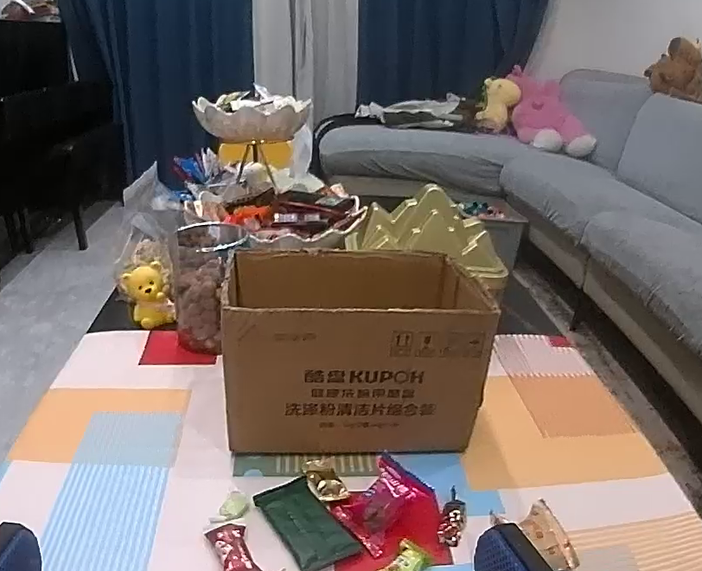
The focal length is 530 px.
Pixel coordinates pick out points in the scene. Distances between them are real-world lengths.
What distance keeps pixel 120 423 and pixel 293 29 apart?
8.565 feet

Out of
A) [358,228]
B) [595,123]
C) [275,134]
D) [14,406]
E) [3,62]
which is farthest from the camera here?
[595,123]

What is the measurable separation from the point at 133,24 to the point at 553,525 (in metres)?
2.91

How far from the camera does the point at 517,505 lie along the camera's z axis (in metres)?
0.44

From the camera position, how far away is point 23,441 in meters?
0.46

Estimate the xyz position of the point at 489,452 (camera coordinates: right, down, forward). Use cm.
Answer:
(14.3, 16.1, 50.3)

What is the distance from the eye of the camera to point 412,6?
2.66 meters

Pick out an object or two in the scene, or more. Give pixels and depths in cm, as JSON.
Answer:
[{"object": "open cardboard box", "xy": [354, 356], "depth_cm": 43.1}, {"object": "small gold-wrapped sweet", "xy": [322, 480], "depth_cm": 44.1}, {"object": "pink wrapped candy pack", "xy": [380, 501], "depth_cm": 39.4}, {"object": "small lime-green sachet", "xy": [401, 562], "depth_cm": 35.7}, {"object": "dark green flat packet", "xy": [308, 524], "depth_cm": 39.2}, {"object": "red-and-white candy bar", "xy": [232, 550], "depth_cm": 35.0}]

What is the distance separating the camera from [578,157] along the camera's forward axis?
2.40m

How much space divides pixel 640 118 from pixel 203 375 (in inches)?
90.57

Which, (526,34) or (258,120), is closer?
(258,120)

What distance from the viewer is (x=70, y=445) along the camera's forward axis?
46.0cm

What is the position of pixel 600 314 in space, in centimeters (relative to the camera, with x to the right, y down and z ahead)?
(88.4, 6.9, 173.4)

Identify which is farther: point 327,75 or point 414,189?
point 327,75

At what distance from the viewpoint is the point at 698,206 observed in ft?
5.50

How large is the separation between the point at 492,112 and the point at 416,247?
227.5 centimetres

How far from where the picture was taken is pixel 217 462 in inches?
18.15

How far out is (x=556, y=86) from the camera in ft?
9.08
